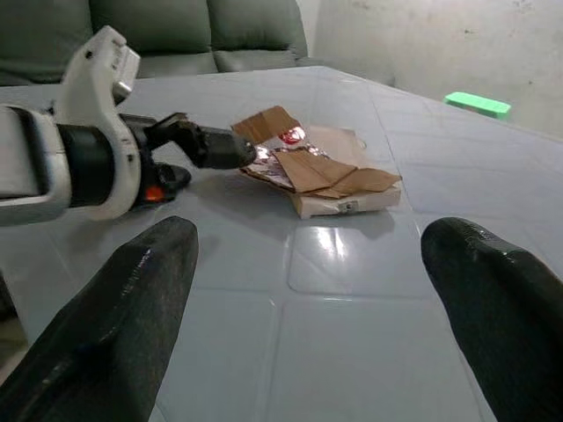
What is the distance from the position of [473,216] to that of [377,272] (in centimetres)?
15.0

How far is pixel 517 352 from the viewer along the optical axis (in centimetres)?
6.6

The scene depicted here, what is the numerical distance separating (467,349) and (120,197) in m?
0.202

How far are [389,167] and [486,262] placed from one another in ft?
1.162

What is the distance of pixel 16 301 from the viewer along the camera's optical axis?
19.2 cm

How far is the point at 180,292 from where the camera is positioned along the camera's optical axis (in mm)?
88

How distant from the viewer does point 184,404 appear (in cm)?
15.4

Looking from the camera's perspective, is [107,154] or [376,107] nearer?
[107,154]

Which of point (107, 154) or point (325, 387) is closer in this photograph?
point (325, 387)

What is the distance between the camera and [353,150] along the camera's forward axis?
42.2 centimetres

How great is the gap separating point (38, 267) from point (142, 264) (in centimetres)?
18.8

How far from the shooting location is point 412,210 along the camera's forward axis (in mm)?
329

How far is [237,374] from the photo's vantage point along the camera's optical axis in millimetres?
169

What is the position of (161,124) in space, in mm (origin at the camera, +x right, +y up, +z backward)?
(-84, 60, -250)

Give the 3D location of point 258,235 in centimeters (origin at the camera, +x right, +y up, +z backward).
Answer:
(-1.7, -1.9, -26.7)

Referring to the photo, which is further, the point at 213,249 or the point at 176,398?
the point at 213,249

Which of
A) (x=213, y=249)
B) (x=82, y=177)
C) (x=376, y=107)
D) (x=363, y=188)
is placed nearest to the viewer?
(x=82, y=177)

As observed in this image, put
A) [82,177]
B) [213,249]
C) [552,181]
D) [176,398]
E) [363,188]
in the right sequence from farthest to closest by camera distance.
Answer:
[552,181]
[363,188]
[213,249]
[82,177]
[176,398]

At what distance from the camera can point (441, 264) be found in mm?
93

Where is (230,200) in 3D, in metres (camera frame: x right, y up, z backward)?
(-0.043, 0.008, -0.307)

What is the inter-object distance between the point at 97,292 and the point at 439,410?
0.166m

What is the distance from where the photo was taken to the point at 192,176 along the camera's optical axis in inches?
13.23

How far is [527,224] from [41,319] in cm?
38.8
